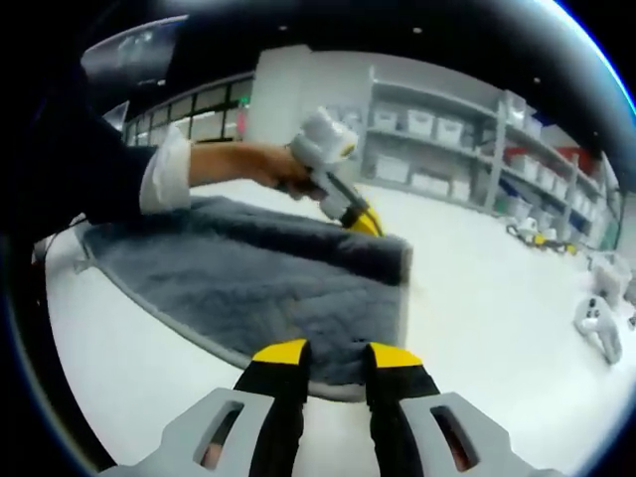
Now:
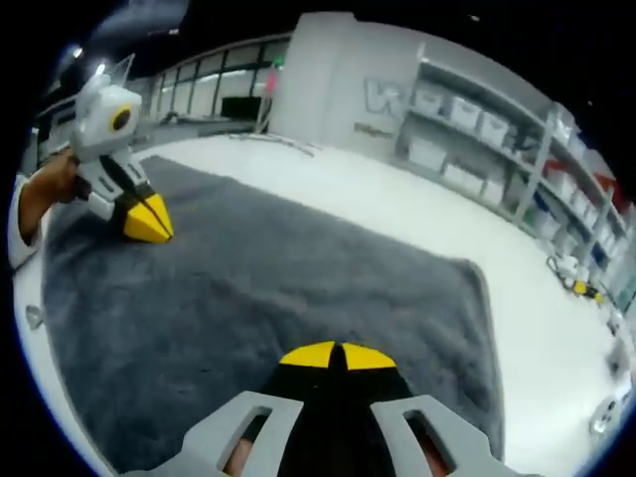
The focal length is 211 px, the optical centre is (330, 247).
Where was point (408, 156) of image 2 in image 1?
[375, 173]
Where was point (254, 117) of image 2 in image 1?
hidden
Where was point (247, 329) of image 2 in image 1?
[250, 246]
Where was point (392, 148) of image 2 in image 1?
[358, 169]
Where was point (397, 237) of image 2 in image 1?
hidden
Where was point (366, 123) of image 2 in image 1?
hidden
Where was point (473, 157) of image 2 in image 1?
[436, 162]
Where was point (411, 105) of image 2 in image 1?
[370, 126]
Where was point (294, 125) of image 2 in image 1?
hidden
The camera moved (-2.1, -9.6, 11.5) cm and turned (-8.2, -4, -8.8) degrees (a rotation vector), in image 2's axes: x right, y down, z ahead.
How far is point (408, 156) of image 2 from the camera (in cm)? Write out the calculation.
In image 1: (375, 173)
Lens distortion: too large to triangulate
Depth ~ 196.1 cm
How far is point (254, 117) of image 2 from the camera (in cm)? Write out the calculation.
In image 1: hidden, so can't triangulate
Depth ~ 255.4 cm
